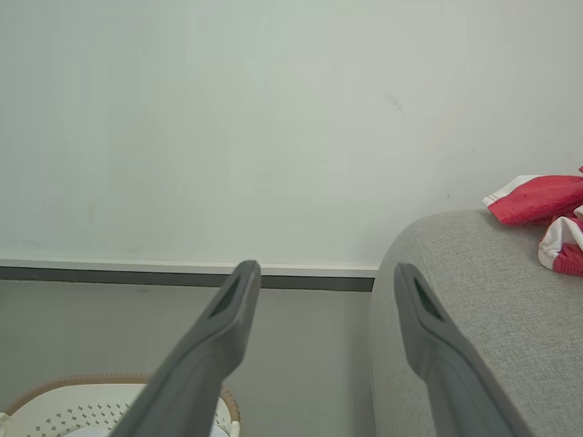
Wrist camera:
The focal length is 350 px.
From the viewpoint of this photo, the spot at pixel <394, 212> is 69.6 cm away.
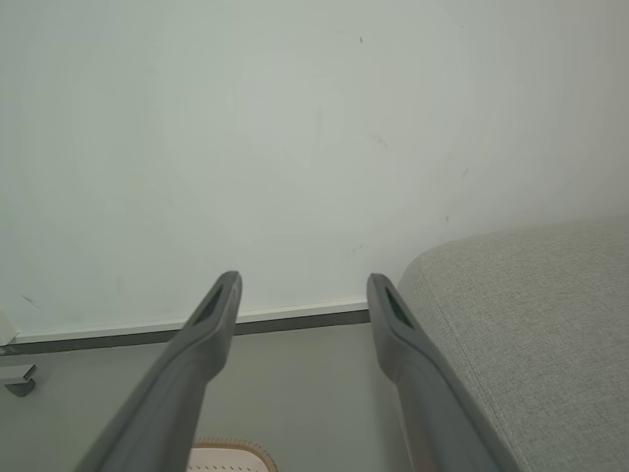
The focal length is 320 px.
From the viewpoint of this photo, the basket near <230, 452> is 41.8 cm away.
